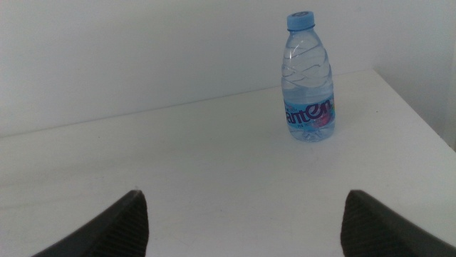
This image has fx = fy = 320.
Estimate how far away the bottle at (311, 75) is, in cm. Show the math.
Physical size ≈ 6.2 cm
Edges: (281, 80), (331, 73)
Size in pixels = sqrt((331 - 281)^2 + (80 - 73)^2) = 50 px
Distance = focal length * physical size / size in pixels = 320 * 6.2 / 50 = 39.7 cm
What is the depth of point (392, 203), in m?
0.318
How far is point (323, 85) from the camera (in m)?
0.399
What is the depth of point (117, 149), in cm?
53.4
